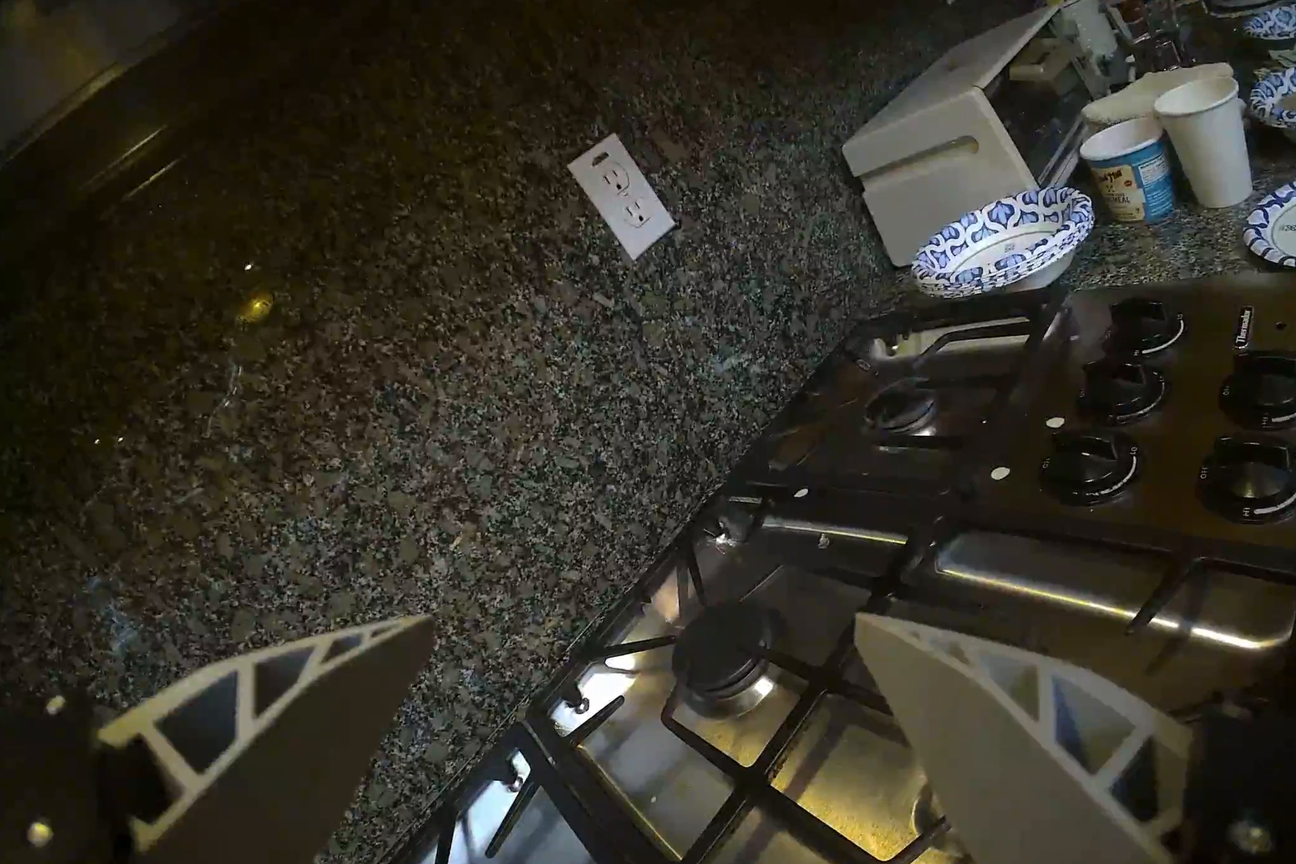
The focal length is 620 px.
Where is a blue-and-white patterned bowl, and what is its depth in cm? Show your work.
Position in the image: (1040, 212)
Opposite edges: (918, 282), (1091, 202)
Span in pixels = √((1091 − 918)² + (282 − 202)²) = 191 px
Real span ≈ 18.1 cm
Distance = focal length × real span / span in pixels = 620 × 18.1 / 191 = 58.8 cm
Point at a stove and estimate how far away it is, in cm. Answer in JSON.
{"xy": [1125, 483], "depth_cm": 34.9}
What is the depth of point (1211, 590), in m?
0.276
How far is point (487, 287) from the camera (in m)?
0.553
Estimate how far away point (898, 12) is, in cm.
84.0
